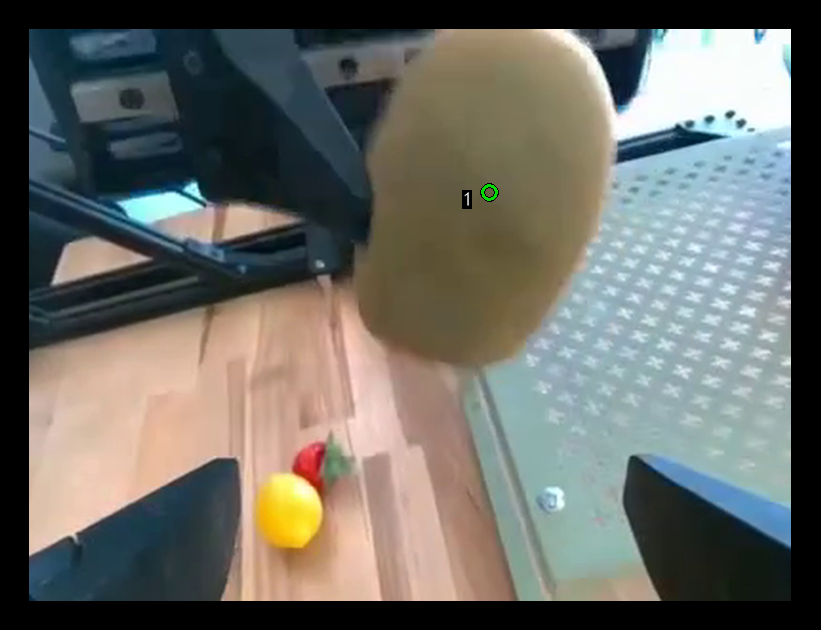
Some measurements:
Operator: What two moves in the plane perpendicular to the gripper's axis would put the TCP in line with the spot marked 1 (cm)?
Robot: right by 0.8 centimeters and up by 4.7 centimeters
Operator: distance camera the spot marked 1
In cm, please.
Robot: 11.4 centimeters
